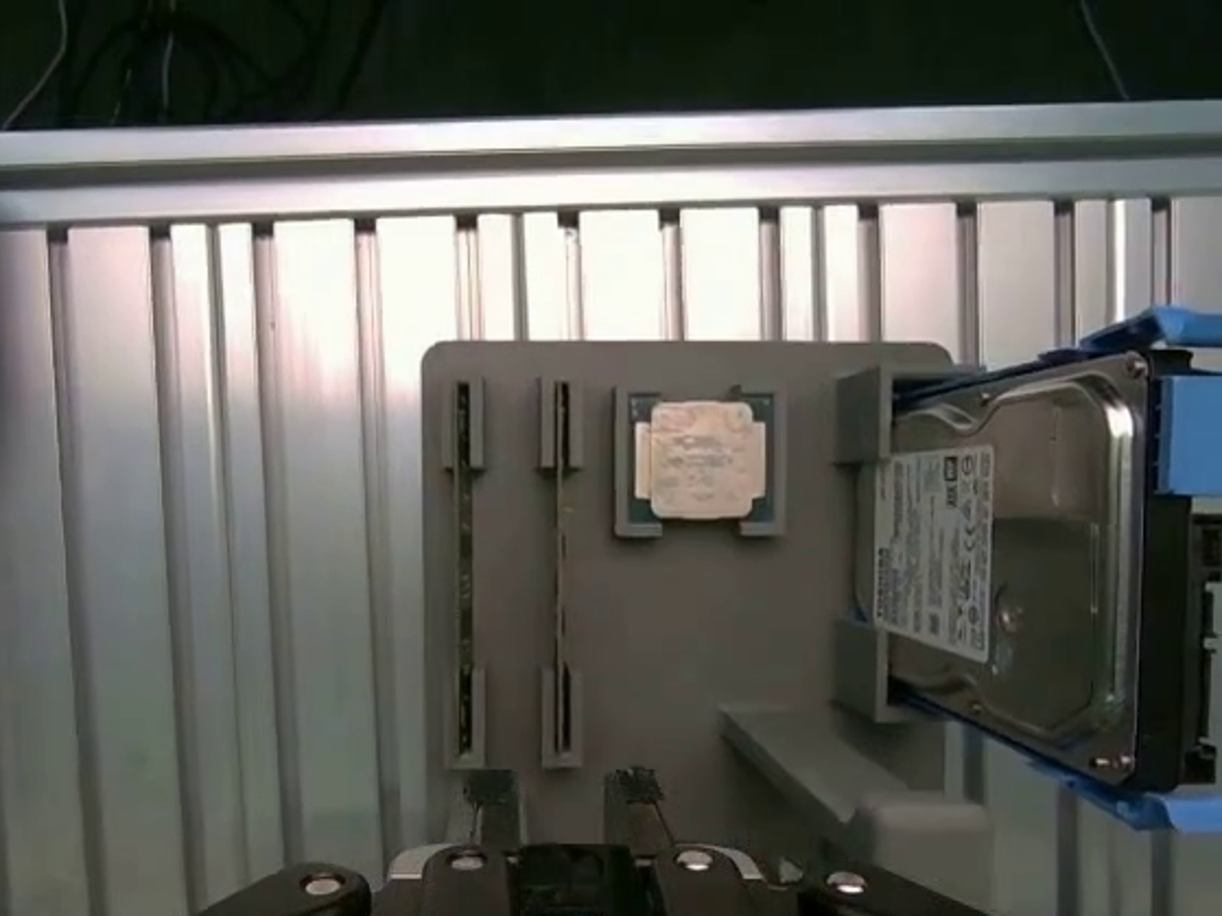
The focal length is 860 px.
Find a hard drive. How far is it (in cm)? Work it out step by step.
Pixel: (1035, 580)
Opposite edges: (1040, 363), (1040, 753)
Apparent span = 753 - 363 = 390 px
Actual span ≈ 10.3 cm
Distance from the camera = focal length * actual span / apparent span = 860 * 10.3 / 390 = 22.7 cm
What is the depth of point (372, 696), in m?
0.342
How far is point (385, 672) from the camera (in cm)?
34.2
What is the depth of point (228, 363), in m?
0.337
